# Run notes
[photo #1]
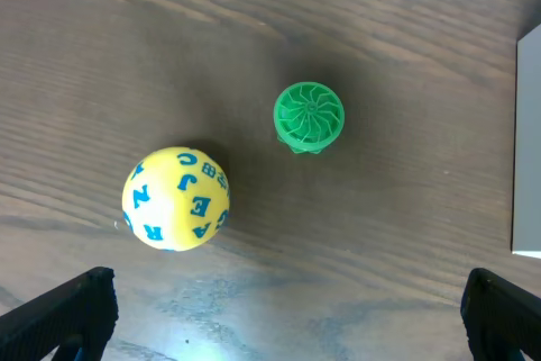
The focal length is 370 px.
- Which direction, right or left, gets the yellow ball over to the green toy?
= right
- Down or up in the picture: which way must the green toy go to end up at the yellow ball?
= down
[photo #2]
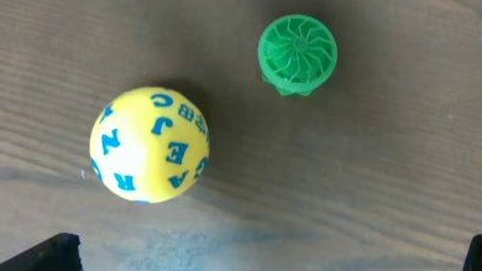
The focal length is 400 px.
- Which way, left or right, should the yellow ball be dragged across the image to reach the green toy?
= right
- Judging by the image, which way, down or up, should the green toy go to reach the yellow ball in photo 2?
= down
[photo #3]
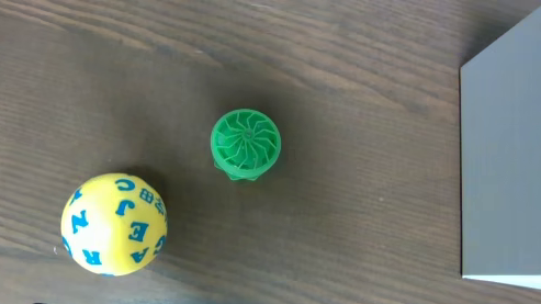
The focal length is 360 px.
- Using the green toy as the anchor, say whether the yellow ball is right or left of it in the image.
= left
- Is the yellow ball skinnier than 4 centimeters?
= Nope
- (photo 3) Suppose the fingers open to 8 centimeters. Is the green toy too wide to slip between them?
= Nope
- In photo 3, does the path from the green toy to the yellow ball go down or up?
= down
